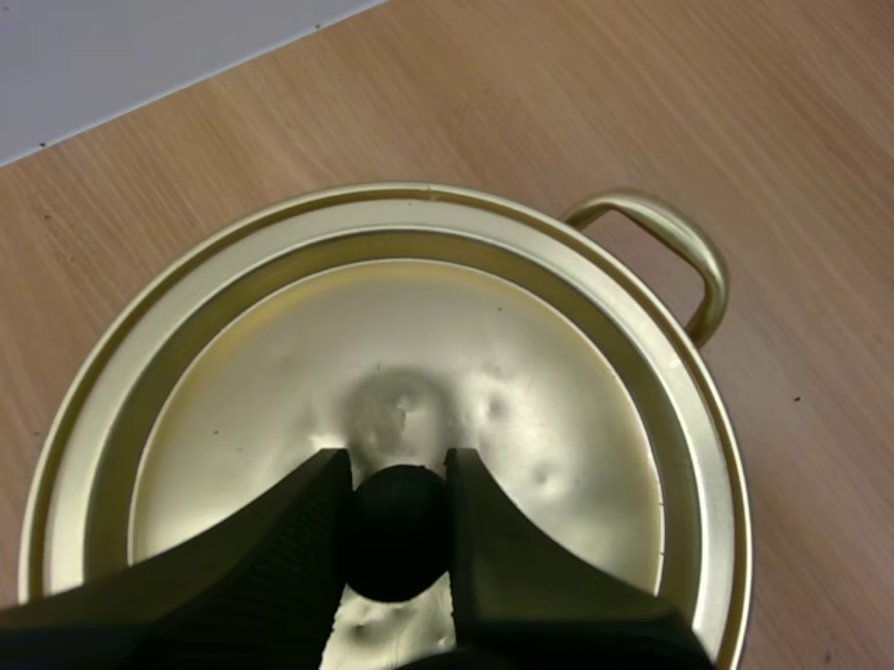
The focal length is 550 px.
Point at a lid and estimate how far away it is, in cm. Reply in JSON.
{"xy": [386, 321], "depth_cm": 15.0}
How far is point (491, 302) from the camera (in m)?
0.15
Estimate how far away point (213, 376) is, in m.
0.14
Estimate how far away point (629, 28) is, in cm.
27.5
